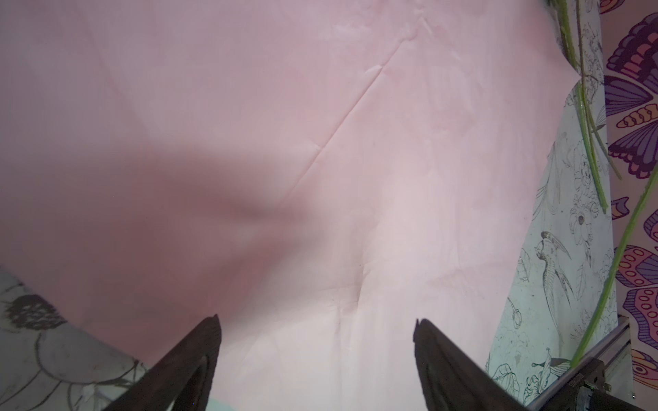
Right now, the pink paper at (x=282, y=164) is 8.7 cm from the gripper tips.
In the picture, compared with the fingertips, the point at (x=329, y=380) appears lower.
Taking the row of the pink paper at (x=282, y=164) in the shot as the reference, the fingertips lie below it.
